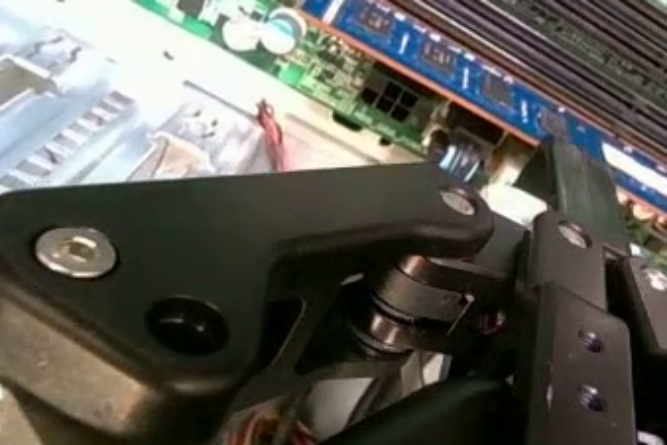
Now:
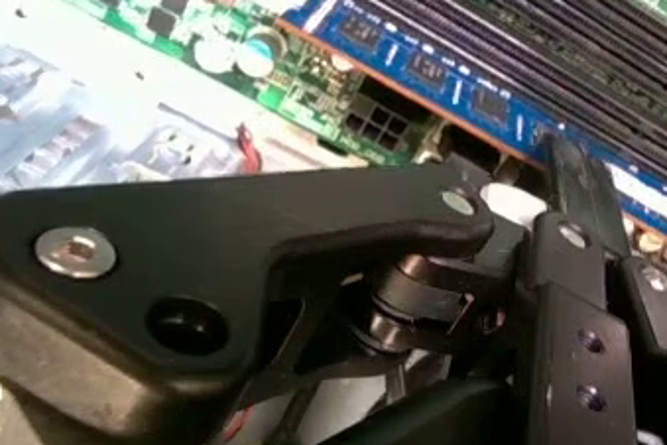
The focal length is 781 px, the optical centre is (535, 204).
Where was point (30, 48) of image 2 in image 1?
[68, 28]
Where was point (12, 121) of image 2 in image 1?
[55, 93]
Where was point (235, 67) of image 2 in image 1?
[259, 45]
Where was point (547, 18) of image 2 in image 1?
[548, 0]
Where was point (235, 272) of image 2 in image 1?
on the gripper
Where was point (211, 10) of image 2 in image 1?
out of view
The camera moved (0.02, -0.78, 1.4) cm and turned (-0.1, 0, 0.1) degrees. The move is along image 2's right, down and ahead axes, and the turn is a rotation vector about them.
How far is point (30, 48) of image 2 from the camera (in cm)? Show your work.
Same point in image 1: (68, 28)
Lens distortion: small
Corrected for the turn = (68, 28) rotated by (0.1, 0, -0.1) degrees = (68, 27)
Shift in x = 68 - 30 = 38 px
Pixels from centre = 68 - 535 = -467 px
Depth = (focal length * move right - pixels from centre * move ahead) / shift = (781 * 0.02 - (-467) * 1.4) / 38 = (15.62 - (-653.8)) / 38 = 669.42 / 38 = 17.6 cm
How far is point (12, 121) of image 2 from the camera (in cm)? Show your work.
Same point in image 1: (55, 93)
Lens distortion: small
Corrected for the turn = (55, 93) rotated by (0.1, 0, -0.1) degrees = (55, 92)
Shift in x = 55 - 12 = 43 px
Pixels from centre = 55 - 535 = -480 px
Depth = (focal length * move right - pixels from centre * move ahead) / shift = (781 * 0.02 - (-480) * 1.4) / 43 = (15.62 - (-672)) / 43 = 687.62 / 43 = 16.0 cm
